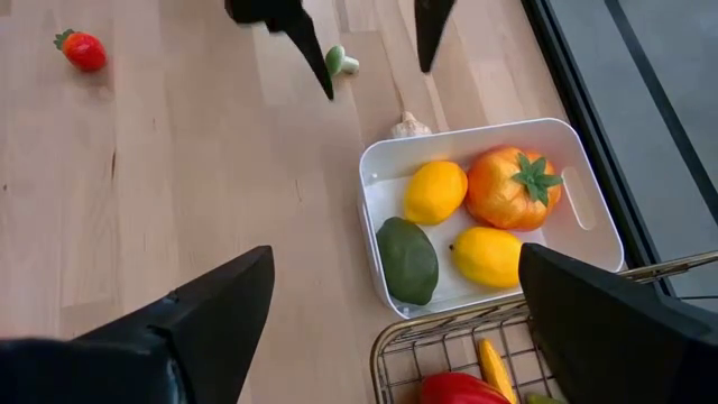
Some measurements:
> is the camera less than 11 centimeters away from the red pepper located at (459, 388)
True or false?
false
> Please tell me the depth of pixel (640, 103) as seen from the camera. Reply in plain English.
Its depth is about 151.1 centimeters.
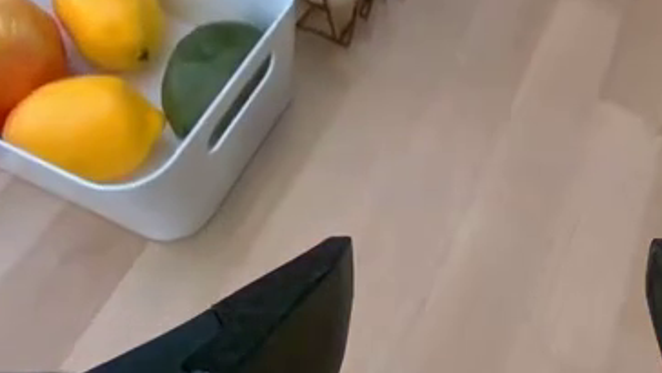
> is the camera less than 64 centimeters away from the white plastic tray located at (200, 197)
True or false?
true
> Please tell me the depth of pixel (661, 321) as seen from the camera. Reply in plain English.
Its depth is about 8.2 centimeters.
